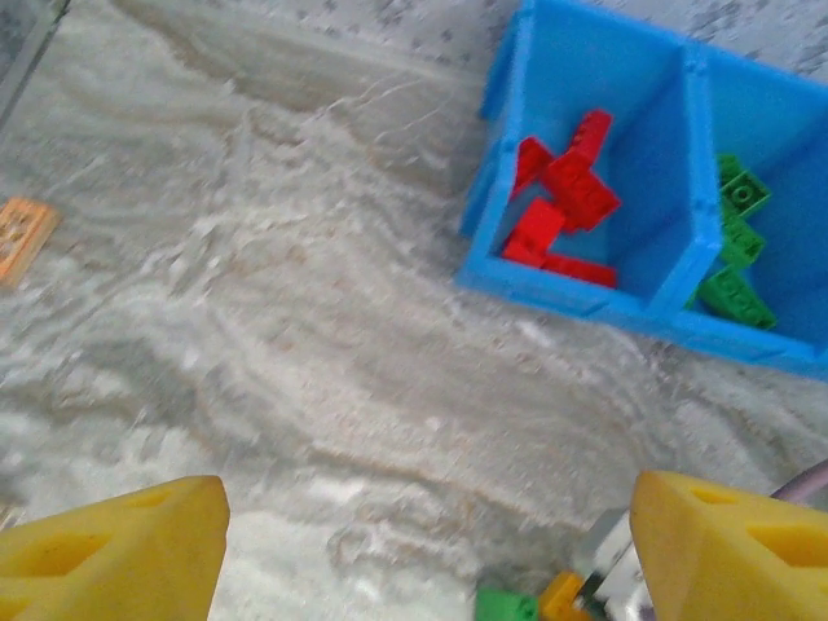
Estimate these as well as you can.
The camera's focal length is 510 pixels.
Operator: How far does the hand have to reach forward to get level with the tan-orange scrap at (20, 236)?
(1) 26.5 cm (2) 43.4 cm
Robot: 1
